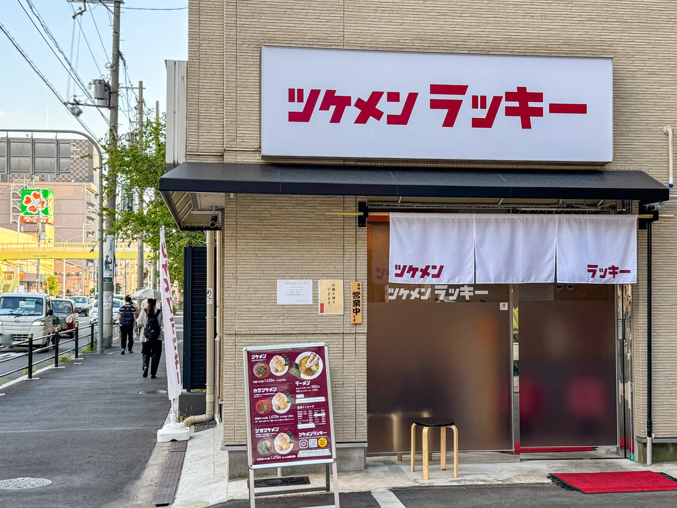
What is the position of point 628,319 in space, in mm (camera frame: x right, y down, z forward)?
(3726, 845, 9019)

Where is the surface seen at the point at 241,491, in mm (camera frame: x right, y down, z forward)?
(-1064, 2616, 7772)

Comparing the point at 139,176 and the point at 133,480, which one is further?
the point at 139,176

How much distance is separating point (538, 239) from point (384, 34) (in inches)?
123

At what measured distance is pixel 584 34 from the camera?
895 cm

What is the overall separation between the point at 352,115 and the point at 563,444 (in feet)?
16.8

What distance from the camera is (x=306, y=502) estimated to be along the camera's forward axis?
24.0ft

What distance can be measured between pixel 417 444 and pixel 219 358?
4.29 m

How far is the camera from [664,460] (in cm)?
878

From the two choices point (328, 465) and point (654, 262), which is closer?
point (328, 465)

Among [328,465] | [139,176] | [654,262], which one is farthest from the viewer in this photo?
[139,176]

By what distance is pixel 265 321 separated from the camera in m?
8.30

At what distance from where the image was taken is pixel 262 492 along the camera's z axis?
23.9ft

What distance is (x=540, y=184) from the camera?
26.8 ft

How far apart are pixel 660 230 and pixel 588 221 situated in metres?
1.08

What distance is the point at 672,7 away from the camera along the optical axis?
29.9ft

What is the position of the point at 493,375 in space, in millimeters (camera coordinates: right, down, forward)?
(2048, 1600, 9270)

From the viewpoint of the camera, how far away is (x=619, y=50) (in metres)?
9.00

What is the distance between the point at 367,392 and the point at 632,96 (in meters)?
5.07

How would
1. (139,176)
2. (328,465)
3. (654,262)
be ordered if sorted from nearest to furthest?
(328,465), (654,262), (139,176)

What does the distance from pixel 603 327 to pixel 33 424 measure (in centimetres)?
957

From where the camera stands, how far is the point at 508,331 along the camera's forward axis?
9.30 m

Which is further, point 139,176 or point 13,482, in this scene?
point 139,176
